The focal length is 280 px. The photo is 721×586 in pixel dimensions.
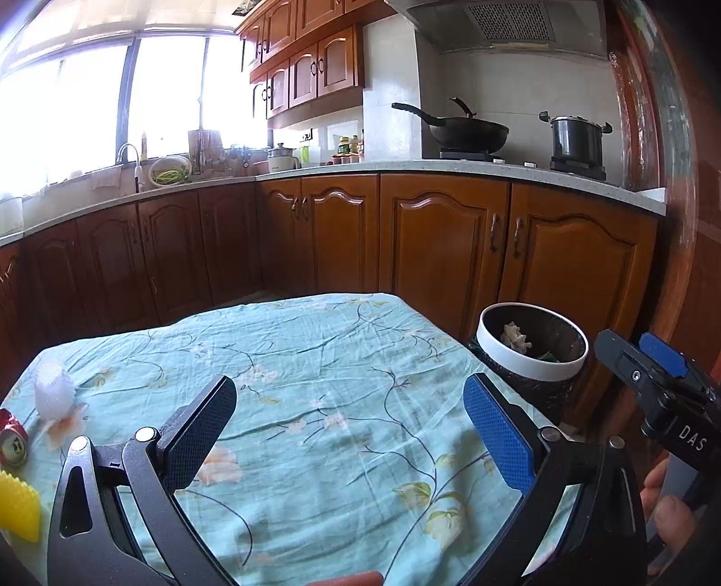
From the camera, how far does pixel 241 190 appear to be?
1.430m

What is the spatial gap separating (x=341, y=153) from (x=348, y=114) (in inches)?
12.91

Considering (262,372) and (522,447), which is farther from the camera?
(262,372)

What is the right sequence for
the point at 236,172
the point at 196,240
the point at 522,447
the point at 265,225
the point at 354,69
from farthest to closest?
the point at 236,172 > the point at 265,225 > the point at 196,240 > the point at 354,69 > the point at 522,447

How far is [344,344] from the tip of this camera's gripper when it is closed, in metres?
0.281

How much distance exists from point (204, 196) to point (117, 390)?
1.296 meters

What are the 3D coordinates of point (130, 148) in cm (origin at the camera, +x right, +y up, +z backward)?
(-146.6, 100.1, -125.0)

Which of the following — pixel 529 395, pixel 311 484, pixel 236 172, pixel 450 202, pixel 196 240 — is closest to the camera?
pixel 311 484

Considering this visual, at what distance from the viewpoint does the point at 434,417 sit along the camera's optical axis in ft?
0.870

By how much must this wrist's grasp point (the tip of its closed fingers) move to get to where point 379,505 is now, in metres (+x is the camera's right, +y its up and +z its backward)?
(0.026, -0.133, -0.045)

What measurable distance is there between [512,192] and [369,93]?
94.6cm

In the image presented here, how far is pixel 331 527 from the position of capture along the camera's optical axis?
15.8cm

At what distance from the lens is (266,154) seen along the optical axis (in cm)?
173.7

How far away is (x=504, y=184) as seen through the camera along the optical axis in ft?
2.014

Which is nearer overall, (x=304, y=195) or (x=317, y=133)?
(x=304, y=195)

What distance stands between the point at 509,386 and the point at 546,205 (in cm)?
51.6

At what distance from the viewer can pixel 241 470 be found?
20.5 cm

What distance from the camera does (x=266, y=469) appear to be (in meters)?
0.209

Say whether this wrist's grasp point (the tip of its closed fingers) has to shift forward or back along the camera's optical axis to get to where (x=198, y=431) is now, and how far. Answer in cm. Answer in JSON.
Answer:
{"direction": "back", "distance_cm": 5.5}

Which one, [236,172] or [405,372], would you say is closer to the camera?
[405,372]

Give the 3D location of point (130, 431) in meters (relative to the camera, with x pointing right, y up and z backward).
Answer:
(-0.249, -0.155, -0.217)

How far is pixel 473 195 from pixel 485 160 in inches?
9.10

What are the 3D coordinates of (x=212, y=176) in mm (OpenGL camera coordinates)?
(-897, 799, -1588)

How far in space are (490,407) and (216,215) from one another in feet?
5.180

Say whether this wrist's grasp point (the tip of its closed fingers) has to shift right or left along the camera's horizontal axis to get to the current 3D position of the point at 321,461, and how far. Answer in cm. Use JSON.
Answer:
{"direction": "left", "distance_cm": 2.2}

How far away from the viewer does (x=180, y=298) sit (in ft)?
4.394

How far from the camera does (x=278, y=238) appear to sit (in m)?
1.454
